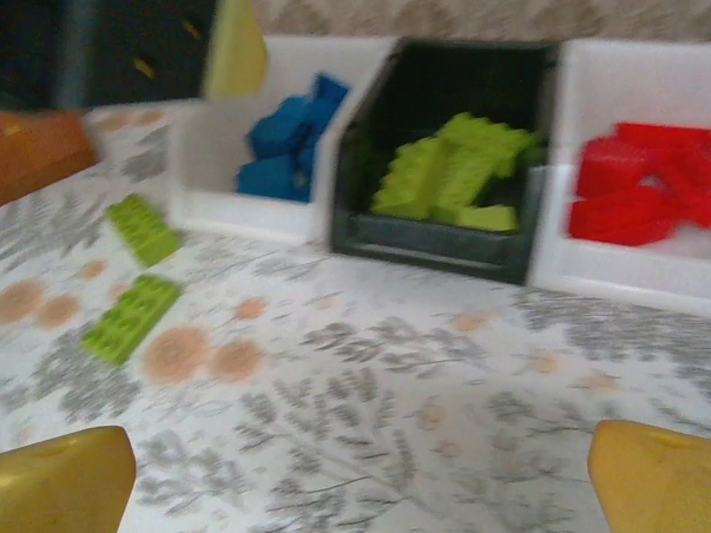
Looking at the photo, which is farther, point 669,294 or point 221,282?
point 221,282

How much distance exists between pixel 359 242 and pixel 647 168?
7.68 inches

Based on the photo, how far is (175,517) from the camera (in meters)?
0.223

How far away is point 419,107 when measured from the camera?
1.254 feet

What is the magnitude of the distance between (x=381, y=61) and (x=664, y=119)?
0.206 metres

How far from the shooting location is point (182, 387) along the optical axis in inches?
10.60

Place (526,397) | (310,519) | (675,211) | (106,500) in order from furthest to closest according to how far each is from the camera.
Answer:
(675,211) → (526,397) → (310,519) → (106,500)

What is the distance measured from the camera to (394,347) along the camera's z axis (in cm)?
26.9

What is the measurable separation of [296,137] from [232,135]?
1.95 inches

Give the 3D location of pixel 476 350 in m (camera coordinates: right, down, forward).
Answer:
(0.069, 0.048, 0.260)

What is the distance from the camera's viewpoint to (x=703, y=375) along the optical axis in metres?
0.234

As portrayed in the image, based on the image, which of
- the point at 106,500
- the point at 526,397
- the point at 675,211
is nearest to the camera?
the point at 106,500

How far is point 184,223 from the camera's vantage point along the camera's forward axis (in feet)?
1.052

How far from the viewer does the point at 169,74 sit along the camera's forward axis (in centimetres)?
12.2

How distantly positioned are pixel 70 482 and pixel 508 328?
9.28 inches

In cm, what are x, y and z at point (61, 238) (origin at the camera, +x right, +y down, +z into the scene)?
(-24.0, -2.3, 37.4)

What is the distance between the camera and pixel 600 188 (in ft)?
0.988

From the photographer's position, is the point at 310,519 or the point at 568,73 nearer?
the point at 310,519

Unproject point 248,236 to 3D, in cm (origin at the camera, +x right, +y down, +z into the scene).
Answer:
(-7.1, -2.0, 30.7)

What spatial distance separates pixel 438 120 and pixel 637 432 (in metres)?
0.341

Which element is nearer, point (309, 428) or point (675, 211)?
point (309, 428)

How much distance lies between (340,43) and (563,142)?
8.04 inches

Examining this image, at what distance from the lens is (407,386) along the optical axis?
0.827ft
